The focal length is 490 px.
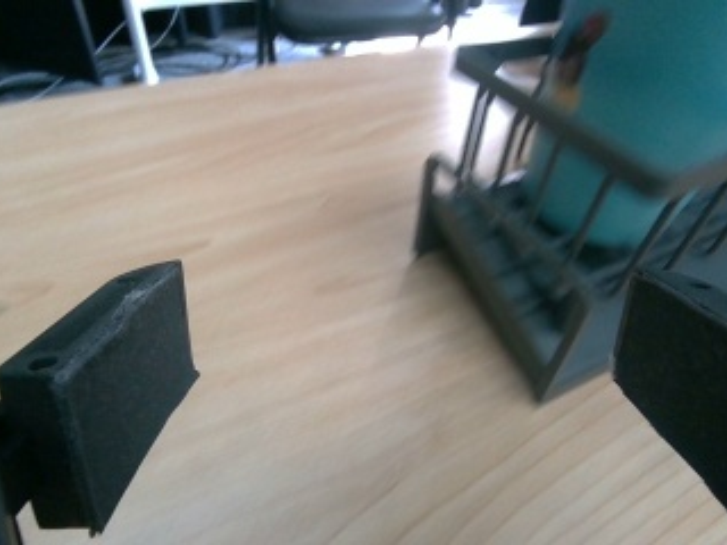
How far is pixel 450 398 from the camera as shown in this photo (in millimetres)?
191

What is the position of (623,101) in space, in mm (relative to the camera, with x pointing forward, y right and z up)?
(153, 81, 53)

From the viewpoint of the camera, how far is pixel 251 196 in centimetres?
27.7

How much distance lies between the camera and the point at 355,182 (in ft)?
0.960

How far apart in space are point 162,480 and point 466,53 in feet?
0.602

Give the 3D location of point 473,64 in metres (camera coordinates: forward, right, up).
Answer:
(0.177, 0.040, 0.075)

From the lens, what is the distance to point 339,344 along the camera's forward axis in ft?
0.679

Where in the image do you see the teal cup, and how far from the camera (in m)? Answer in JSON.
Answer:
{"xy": [659, 103], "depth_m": 0.147}

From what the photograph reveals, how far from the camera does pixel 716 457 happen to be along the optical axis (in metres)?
0.073

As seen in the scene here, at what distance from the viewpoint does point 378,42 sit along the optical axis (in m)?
1.063

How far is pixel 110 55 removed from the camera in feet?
5.708

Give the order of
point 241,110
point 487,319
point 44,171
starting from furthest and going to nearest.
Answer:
1. point 241,110
2. point 44,171
3. point 487,319

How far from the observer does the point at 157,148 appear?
308 millimetres

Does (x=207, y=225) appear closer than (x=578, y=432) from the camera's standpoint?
No

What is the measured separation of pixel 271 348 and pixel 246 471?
5.2 cm

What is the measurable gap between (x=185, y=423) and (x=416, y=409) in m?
0.085

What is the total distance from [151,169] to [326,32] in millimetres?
846

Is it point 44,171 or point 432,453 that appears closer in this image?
point 432,453
